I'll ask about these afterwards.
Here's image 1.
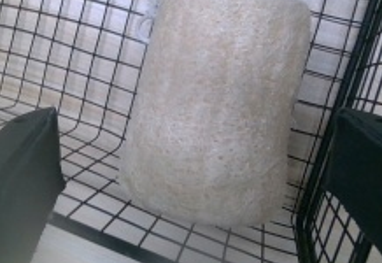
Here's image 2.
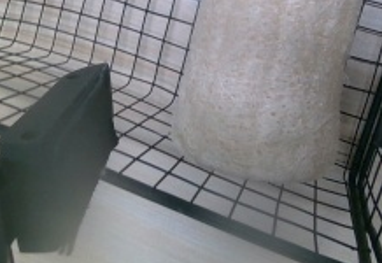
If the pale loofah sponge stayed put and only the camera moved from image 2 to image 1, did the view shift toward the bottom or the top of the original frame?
the top
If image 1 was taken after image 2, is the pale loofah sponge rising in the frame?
no
